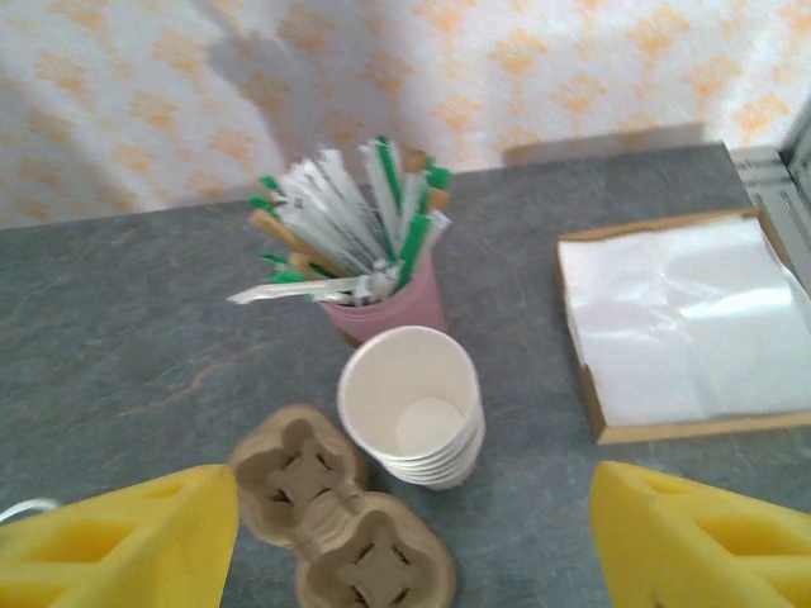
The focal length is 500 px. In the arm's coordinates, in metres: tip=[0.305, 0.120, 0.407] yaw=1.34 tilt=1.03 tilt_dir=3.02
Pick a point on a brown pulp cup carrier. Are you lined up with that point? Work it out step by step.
Brown pulp cup carrier: pixel (368, 554)
Where the gripper would land if lowered straight down: (499, 585)
Offset right in the image ≈ -0.105 m
Offset up in the image ≈ 0.023 m
Image right, in the arm's axes = (cos(yaw), sin(yaw)) = (cos(1.34), sin(1.34)) = (0.229, 0.973)
Image up, in the arm's axes = (-sin(yaw), cos(yaw)) = (-0.973, 0.229)
Move = offset right * image right + offset up * image up = -0.105 * (0.229, 0.973) + 0.023 * (-0.973, 0.229) = (-0.046, -0.097) m
Goal = tip + move = (0.305, 0.120) + (-0.046, -0.097) = (0.259, 0.023) m
Length of the move = sqrt((-0.046)^2 + (-0.097)^2) = 0.107 m
Lined up (within 0.02 m)? 0.107 >= 0.02, so no
